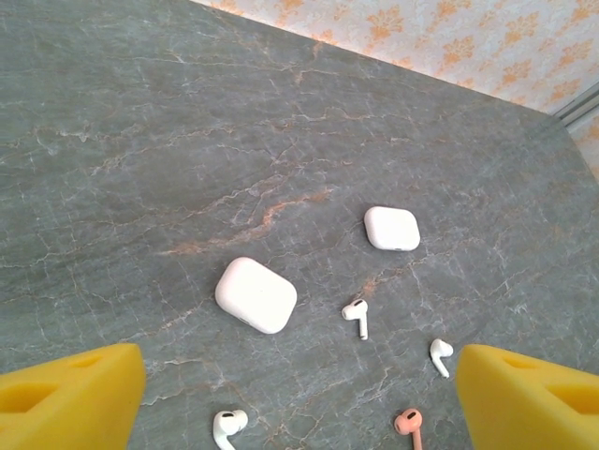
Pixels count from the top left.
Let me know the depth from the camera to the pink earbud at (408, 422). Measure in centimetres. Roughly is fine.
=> About 28cm
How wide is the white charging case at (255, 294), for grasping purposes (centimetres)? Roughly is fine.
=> About 6cm
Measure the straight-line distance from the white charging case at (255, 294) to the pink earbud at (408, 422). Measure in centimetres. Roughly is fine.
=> About 16cm
